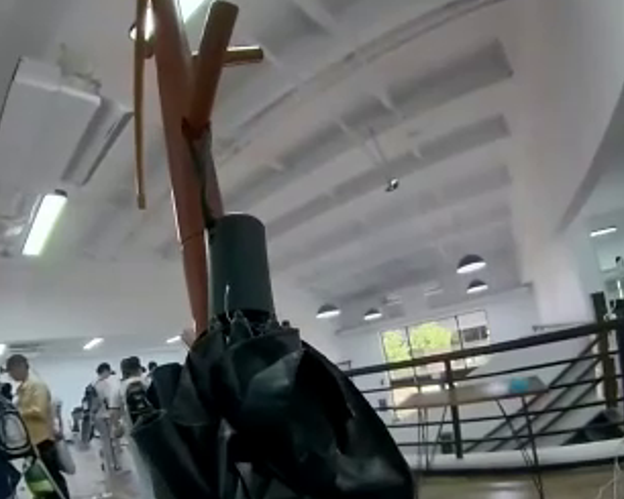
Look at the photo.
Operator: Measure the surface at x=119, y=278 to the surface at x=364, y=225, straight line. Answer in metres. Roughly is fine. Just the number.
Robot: 3.8
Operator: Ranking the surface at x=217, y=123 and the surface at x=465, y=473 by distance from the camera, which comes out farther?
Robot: surface at x=217, y=123
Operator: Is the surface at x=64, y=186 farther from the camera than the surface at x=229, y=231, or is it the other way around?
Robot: surface at x=64, y=186
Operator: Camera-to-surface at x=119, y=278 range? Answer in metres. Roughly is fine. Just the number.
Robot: 4.0
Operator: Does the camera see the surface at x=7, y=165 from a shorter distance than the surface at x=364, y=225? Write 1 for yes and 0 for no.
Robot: 1
